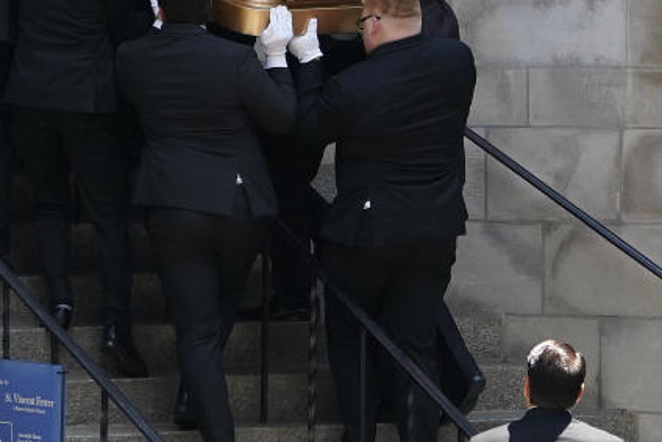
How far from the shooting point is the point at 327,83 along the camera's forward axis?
17.8 meters

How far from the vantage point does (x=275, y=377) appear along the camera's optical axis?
19.1m

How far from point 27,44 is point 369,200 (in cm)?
153

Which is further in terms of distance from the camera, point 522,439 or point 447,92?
point 447,92

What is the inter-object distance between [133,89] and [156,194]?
417mm

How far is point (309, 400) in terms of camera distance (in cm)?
1824

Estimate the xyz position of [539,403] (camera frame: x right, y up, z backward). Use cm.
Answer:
(57, -50, -1363)

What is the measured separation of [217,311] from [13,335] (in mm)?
1202

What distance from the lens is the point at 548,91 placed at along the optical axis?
67.1 feet

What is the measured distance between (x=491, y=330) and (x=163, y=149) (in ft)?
10.2

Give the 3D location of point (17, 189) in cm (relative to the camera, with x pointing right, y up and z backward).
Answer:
(-131, 13, -2098)

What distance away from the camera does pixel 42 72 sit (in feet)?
59.8

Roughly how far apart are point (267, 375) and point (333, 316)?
0.86 meters

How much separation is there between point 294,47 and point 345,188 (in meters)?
0.54

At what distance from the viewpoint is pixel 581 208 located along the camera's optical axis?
20312mm

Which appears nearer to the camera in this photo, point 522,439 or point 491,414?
point 522,439

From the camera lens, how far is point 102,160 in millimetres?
18645

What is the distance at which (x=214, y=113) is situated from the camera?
17588mm

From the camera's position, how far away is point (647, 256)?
66.0ft

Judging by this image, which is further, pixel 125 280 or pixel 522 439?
pixel 125 280

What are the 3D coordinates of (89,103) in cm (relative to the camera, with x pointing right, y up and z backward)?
(-88, 43, -1819)
